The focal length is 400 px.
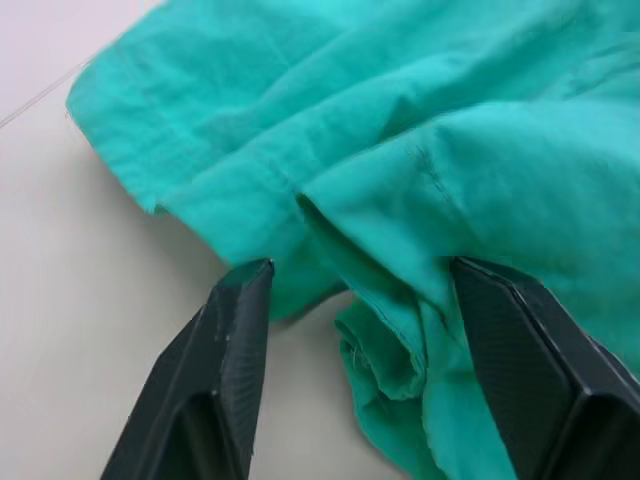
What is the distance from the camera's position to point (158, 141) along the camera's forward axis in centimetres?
13.2

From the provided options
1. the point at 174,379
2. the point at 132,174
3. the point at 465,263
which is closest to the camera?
the point at 174,379

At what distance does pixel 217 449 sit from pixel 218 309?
0.075 feet

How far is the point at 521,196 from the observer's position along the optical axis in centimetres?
8.2

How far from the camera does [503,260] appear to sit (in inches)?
3.50

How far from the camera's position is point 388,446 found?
10.9 centimetres

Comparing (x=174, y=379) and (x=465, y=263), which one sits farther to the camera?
(x=465, y=263)

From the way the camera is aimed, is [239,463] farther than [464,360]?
No

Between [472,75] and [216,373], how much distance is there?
9.4cm

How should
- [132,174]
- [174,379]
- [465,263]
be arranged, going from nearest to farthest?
[174,379]
[465,263]
[132,174]

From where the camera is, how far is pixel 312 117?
10.4 centimetres

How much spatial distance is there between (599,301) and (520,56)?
0.214ft

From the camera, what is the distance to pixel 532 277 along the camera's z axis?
0.259 ft

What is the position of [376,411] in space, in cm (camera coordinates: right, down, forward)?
(1.6, 4.9, 11.0)

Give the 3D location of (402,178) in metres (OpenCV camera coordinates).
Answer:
(0.018, -0.013, 0.086)

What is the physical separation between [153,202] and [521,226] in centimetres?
10.6

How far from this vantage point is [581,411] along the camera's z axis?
5.6 centimetres

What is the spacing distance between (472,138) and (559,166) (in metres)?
0.018

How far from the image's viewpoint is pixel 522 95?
0.104m

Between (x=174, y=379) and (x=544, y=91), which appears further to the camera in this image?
(x=544, y=91)

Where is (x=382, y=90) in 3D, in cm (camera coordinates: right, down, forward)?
(1.6, -3.8, 10.1)

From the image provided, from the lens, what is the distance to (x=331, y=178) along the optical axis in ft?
0.292

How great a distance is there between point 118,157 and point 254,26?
0.208ft
